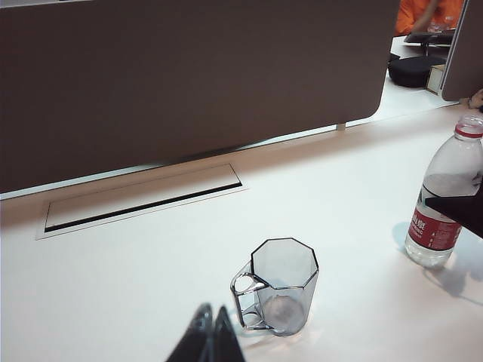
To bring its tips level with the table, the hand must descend 32.8 cm.
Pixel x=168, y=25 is 29.5 cm above the table.
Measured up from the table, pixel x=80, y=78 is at 22.7 cm.
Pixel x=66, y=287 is 0.0 cm above the table.
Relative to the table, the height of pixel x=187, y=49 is 25.1 cm.
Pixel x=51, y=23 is 31.8 cm above the table.
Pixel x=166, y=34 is 28.1 cm above the table.
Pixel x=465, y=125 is 21.9 cm above the table.
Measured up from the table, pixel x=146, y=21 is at 30.5 cm.
